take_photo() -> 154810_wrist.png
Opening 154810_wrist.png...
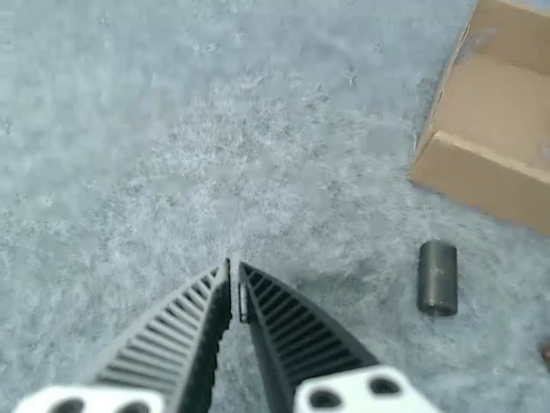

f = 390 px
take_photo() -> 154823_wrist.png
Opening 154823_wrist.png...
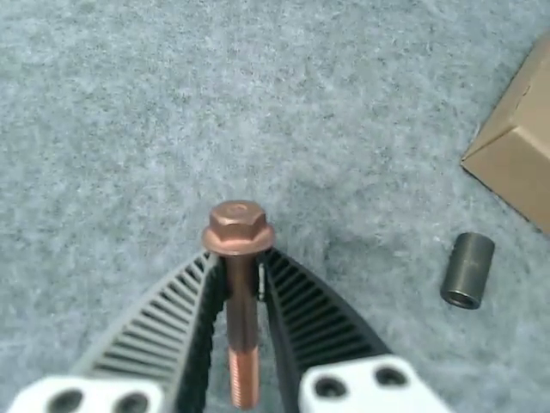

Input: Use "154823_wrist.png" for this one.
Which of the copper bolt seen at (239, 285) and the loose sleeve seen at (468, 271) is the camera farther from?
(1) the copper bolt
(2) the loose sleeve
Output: (2) the loose sleeve
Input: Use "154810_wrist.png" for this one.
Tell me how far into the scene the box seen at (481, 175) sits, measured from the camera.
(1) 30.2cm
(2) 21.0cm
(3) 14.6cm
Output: (2) 21.0cm
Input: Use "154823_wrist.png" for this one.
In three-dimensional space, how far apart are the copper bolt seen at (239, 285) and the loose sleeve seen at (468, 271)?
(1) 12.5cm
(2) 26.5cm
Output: (1) 12.5cm
